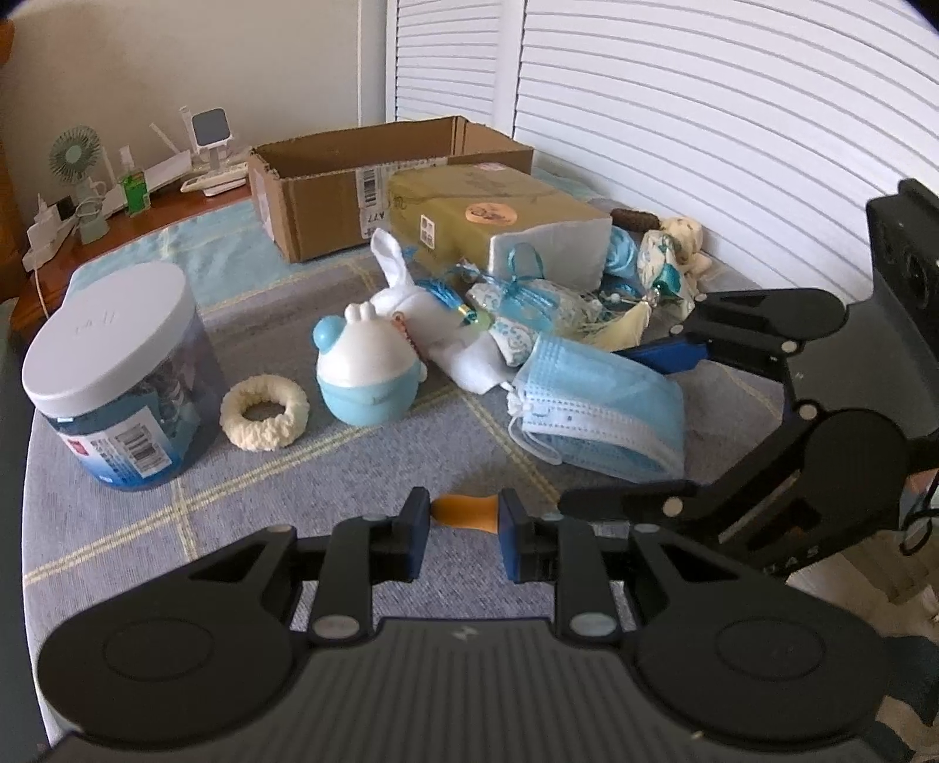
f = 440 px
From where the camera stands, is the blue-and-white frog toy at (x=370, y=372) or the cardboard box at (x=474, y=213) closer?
The blue-and-white frog toy.
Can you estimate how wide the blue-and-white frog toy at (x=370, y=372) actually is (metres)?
0.04m.
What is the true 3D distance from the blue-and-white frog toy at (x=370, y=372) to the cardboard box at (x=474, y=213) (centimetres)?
11cm.
